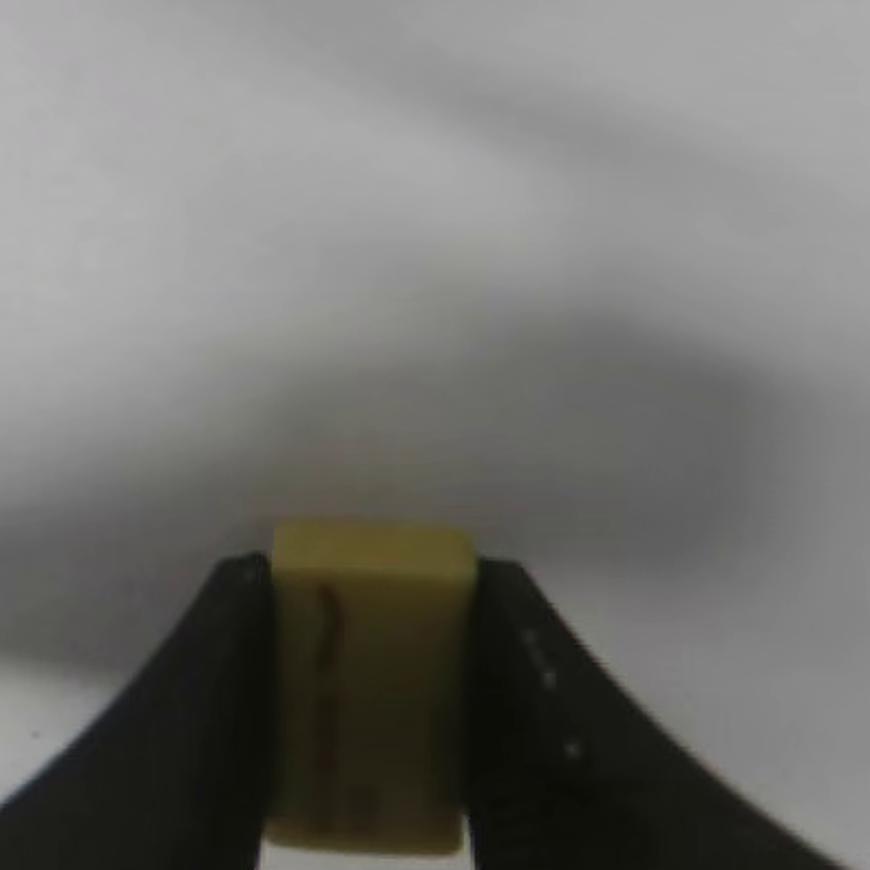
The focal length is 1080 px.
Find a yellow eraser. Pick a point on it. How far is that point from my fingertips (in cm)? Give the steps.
Where the fingertips would meet: pixel (364, 640), depth ≈ 12.0 cm
Yellow eraser: pixel (367, 690), depth ≈ 10.7 cm
Ahead = object depth − fingertip depth = 10.7 − 12.0 = -1.3 cm
Right of the fingertips ≈ 0.0 cm
Down from the fingertips ≈ 0.1 cm
Total distance = √(ahead² + right² + down²) = √((-1.3)² + 0.0² + 0.1²) = 1.3 cm
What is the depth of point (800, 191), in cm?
11.3
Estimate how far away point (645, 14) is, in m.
0.11
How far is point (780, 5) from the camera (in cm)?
10.8
